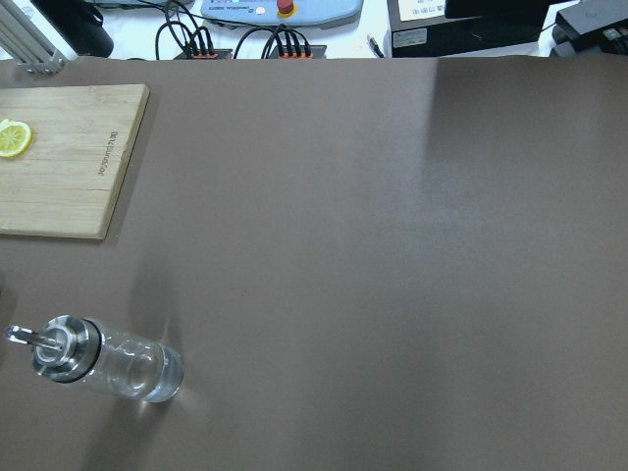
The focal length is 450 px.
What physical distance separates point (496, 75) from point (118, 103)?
1.706ft

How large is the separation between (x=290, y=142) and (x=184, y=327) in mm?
266

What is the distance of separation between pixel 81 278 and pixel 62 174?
0.157 meters

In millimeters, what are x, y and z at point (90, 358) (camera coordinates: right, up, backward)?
(-180, -100, -363)

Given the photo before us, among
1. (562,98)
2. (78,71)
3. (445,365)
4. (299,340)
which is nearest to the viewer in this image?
(445,365)

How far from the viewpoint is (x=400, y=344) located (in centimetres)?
47.3

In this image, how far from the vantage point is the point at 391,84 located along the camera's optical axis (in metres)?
0.600

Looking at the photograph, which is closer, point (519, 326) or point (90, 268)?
point (519, 326)

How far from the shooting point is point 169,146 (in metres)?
0.630

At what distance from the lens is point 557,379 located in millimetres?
434

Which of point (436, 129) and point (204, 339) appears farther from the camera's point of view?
point (436, 129)

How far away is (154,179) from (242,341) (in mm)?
261

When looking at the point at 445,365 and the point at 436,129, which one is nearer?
the point at 445,365

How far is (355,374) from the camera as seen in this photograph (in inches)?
18.50

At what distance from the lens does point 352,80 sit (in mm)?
614

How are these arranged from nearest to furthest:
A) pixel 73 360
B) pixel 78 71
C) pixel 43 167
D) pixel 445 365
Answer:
pixel 73 360 → pixel 445 365 → pixel 43 167 → pixel 78 71

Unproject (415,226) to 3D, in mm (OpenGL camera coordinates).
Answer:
(115, 9, -520)

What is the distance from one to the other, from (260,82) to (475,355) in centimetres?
45.3

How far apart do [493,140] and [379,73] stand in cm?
17.8

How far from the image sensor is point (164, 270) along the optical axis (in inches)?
21.94

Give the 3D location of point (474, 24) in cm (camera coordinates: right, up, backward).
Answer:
(23.6, 31.1, -67.1)

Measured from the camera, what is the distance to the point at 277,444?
45.8 cm

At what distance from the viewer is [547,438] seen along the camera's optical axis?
41.8cm
